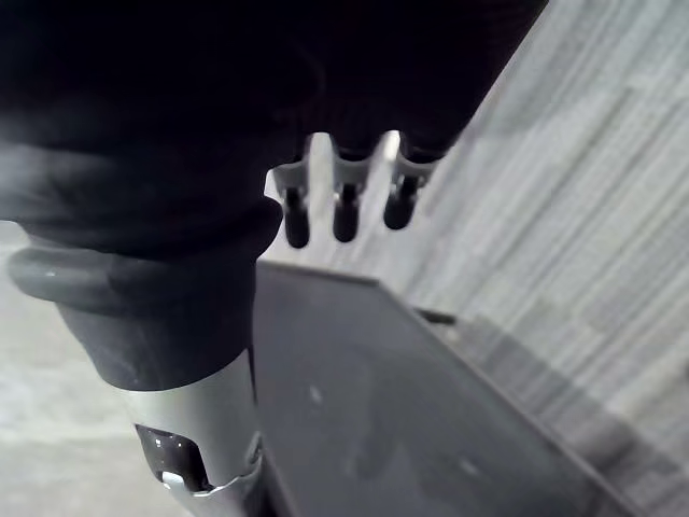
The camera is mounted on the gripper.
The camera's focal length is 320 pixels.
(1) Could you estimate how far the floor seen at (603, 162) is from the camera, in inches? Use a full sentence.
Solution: The floor seen at (603, 162) lies at roughly 20.8 inches from the camera.
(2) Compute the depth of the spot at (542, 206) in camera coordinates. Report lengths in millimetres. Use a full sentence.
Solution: Seen from the camera, the spot at (542, 206) lies at a depth of 592 millimetres.
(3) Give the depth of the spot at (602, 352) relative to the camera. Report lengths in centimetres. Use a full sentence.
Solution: The spot at (602, 352) appears at a camera distance of 50.9 centimetres.
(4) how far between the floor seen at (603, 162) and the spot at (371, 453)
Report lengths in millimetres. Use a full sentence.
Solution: The estimated distance from the spot at (371, 453) to the floor seen at (603, 162) is 593 millimetres.
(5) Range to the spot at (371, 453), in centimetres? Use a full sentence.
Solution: In camera coordinates, the spot at (371, 453) has a depth of 23.6 centimetres.
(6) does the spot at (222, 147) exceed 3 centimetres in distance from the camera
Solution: Yes
